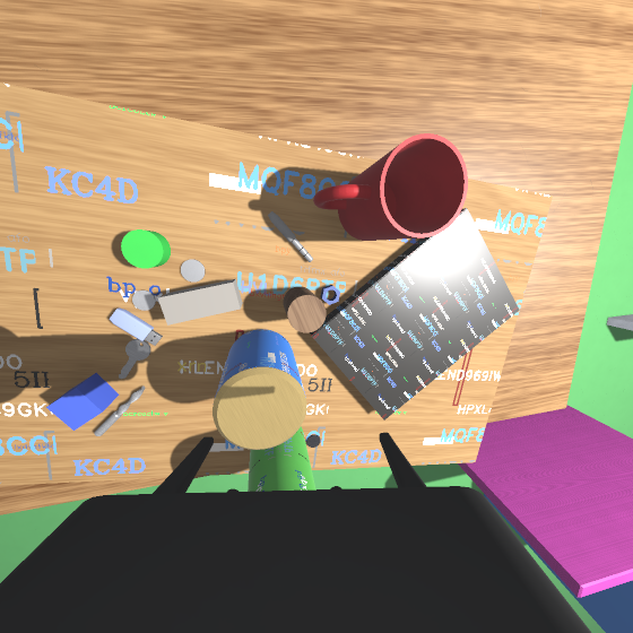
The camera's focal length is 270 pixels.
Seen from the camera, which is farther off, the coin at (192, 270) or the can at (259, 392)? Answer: coin
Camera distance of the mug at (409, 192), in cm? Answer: 27.0
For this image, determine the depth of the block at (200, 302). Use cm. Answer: 26.3
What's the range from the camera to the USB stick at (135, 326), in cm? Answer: 27.7
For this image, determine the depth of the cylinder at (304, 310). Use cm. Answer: 25.5
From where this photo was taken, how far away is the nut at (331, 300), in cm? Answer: 31.1
